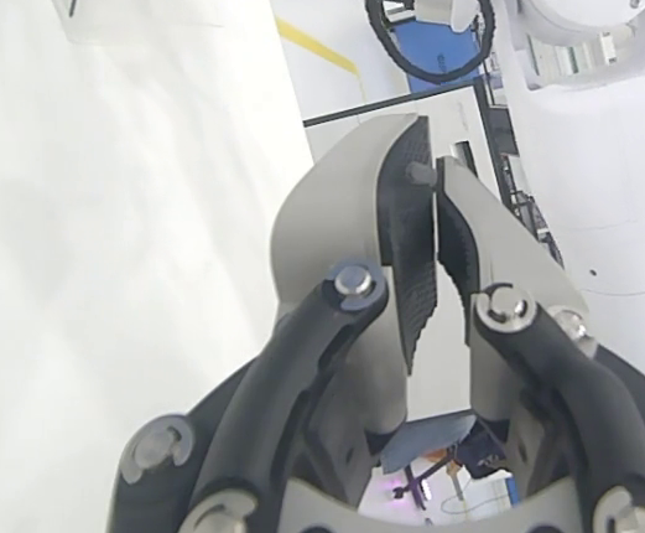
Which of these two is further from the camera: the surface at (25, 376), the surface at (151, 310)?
surface at (151, 310)
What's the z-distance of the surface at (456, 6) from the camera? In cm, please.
26.8
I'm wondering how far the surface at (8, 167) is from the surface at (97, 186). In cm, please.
5.4
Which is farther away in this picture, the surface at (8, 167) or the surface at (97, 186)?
surface at (97, 186)
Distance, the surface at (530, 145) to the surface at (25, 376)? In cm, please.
26.1
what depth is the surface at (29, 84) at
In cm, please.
27.5
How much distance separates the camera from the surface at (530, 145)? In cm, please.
29.7
